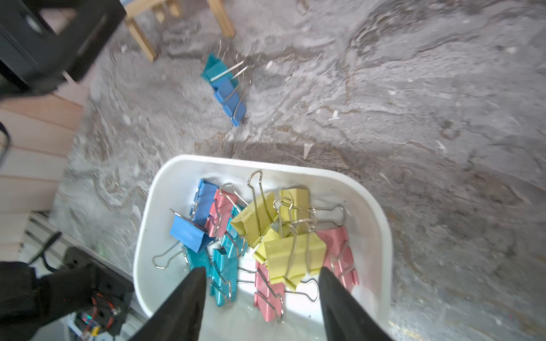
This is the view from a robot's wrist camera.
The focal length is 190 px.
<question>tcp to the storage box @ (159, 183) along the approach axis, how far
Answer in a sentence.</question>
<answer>The approach depth from the fingertips to the storage box @ (159, 183) is about 13.5cm.</answer>
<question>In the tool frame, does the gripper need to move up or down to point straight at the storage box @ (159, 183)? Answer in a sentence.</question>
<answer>In the tool frame, pointing straight at the storage box @ (159, 183) requires the gripper to move down.</answer>
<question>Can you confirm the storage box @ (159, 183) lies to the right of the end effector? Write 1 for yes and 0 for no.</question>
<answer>0</answer>
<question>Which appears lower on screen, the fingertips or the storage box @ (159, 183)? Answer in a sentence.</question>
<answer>In the photo, the fingertips appear lower than the storage box @ (159, 183).</answer>
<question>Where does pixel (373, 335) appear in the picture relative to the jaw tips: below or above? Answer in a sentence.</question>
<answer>In the picture, pixel (373, 335) is below the jaw tips.</answer>
